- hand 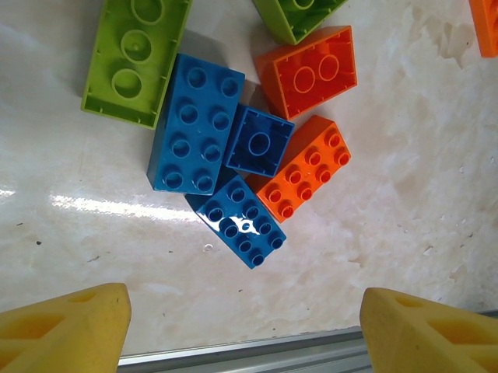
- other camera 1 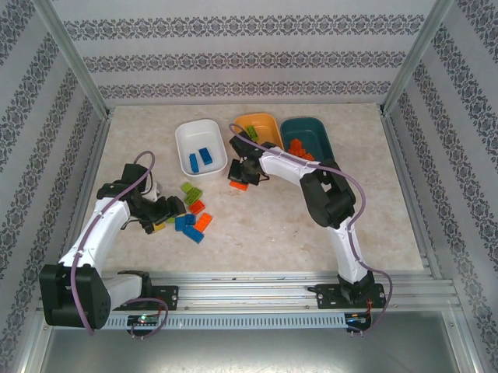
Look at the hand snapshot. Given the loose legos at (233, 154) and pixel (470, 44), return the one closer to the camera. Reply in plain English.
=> It's the loose legos at (233, 154).
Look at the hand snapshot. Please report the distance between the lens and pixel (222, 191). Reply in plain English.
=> Maybe 6.5 inches.
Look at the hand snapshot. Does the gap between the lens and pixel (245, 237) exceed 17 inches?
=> no
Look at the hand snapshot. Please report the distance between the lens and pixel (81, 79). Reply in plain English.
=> Pixel (81, 79) sits about 5.2 inches away.
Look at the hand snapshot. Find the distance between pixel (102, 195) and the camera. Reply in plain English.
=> Close to 6.2 inches.
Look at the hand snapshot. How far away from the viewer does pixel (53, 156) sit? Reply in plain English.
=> Roughly 5.5 inches.
